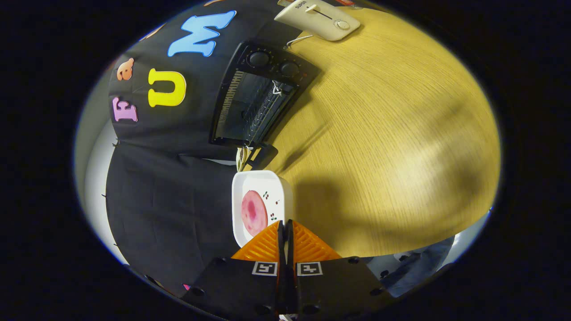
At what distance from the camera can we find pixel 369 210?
16.1 centimetres

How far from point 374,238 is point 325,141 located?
0.197 meters

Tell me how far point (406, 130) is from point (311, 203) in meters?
0.215

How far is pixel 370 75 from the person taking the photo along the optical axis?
15.5 cm

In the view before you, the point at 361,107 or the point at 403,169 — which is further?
the point at 361,107

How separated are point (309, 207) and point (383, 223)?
0.151 metres

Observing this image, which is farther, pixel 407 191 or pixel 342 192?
pixel 342 192

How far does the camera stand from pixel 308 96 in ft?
0.937

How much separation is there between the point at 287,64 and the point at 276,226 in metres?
0.292

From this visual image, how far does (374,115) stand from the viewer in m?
0.161

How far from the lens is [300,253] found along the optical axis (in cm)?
8.5

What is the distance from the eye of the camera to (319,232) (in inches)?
9.18

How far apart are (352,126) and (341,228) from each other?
18.5cm

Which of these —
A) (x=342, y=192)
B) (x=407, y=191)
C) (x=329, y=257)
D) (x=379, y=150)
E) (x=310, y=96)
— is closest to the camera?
(x=329, y=257)

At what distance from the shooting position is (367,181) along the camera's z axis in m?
0.171

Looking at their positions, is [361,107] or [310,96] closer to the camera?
[361,107]

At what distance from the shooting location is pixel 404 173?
0.125m

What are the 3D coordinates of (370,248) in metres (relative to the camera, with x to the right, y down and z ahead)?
(0.114, 0.141, 0.142)

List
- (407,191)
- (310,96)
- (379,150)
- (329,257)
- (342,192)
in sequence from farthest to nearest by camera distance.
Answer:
(310,96) > (342,192) > (379,150) > (407,191) > (329,257)

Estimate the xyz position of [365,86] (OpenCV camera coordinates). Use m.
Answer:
(0.117, -0.135, 0.169)

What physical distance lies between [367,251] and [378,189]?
0.109 meters

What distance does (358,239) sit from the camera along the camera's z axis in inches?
6.42

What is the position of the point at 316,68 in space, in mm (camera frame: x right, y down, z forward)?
(59, -233, 240)
